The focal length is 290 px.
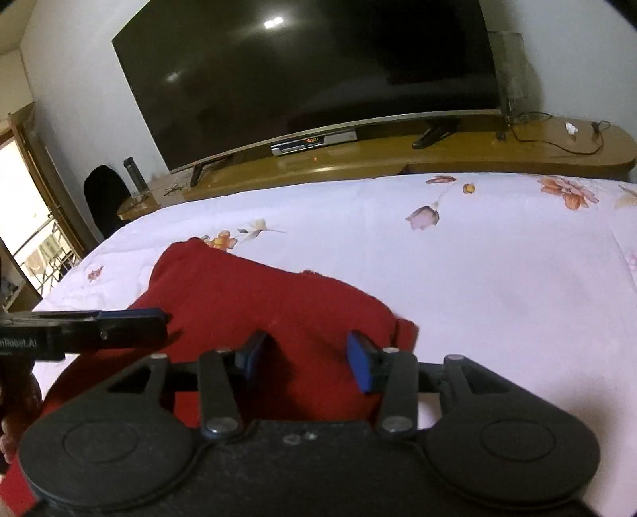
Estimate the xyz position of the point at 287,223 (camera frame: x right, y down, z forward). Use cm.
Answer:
(-1.9, -4.9, 30.0)

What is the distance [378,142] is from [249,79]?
41.2cm

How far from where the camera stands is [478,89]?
1.678 ft

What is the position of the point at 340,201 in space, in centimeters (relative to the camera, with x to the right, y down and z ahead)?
(3.6, -7.4, 30.6)

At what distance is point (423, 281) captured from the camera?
0.181 meters

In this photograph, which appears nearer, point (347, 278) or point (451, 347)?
point (451, 347)

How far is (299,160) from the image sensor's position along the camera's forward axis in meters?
0.784

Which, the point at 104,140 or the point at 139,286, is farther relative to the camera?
the point at 104,140

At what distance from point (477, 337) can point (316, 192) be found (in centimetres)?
25.7

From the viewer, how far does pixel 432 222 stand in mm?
226

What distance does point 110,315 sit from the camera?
17.3cm

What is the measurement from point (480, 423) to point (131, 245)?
486 mm

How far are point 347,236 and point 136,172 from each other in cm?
153.3

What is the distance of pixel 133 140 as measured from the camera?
1.397 meters

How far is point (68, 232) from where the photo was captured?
6.689 feet

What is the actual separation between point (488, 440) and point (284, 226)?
27.1 centimetres

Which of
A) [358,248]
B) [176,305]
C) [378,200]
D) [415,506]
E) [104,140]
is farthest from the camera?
[104,140]

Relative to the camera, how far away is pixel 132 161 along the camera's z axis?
1311mm

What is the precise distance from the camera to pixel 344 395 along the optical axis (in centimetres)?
12.0

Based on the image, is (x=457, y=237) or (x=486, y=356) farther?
(x=457, y=237)

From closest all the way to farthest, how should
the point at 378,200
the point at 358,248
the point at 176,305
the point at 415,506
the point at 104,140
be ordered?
the point at 415,506 → the point at 176,305 → the point at 358,248 → the point at 378,200 → the point at 104,140

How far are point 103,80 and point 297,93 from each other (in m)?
1.384

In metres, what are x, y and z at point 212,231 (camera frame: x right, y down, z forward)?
(-0.112, -0.048, 0.342)
